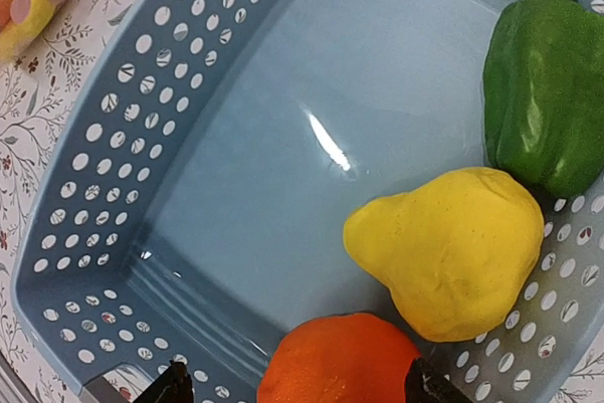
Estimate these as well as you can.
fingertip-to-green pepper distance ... 13.5 centimetres
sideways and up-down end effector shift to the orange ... 1.5 centimetres to the right, 1.9 centimetres down
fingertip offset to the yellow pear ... 5.3 centimetres to the right, 2.6 centimetres up, 2.6 centimetres forward
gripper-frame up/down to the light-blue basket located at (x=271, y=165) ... 2.7 centimetres up
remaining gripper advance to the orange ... 0.9 centimetres
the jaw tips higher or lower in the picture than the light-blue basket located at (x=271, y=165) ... lower
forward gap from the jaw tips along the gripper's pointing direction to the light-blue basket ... 11.3 centimetres
